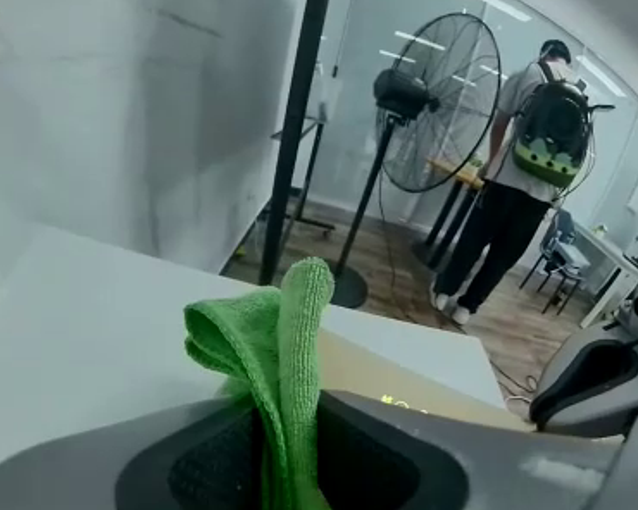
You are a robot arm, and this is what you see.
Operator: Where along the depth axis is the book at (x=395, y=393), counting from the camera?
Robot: About 14.2 cm.
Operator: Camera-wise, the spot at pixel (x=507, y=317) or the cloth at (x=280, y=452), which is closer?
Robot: The cloth at (x=280, y=452).
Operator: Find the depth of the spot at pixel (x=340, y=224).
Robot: About 226.4 cm.
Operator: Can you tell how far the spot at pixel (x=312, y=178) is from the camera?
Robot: About 253.4 cm.
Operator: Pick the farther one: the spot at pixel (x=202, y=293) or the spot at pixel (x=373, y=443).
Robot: The spot at pixel (x=202, y=293).
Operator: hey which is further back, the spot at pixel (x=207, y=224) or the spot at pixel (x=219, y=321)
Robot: The spot at pixel (x=207, y=224).
